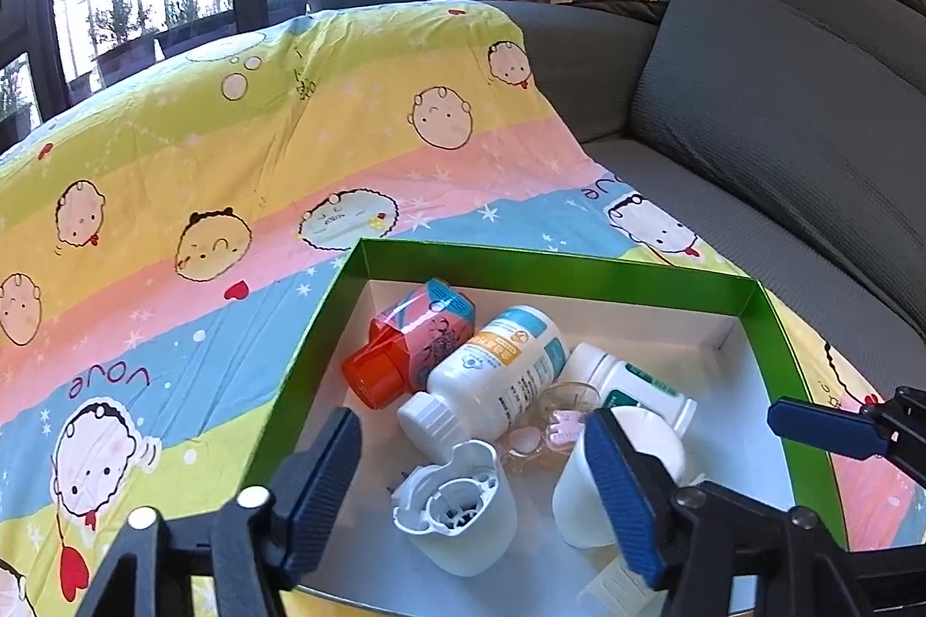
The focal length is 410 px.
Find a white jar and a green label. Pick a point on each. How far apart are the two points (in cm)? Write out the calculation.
White jar: at (489, 381), depth ≈ 20.5 cm
Green label: at (631, 369), depth ≈ 22.4 cm
Offset across the image ≈ 8.2 cm
Depth offset = 22.4 - 20.5 = 1.9 cm
Straight-line distance = √(offset across the image² + depth offset²) = √(8.2² + 1.9²) = 8.4 cm
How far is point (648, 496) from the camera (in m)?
0.078
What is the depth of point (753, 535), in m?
0.065
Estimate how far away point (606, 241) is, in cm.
39.0
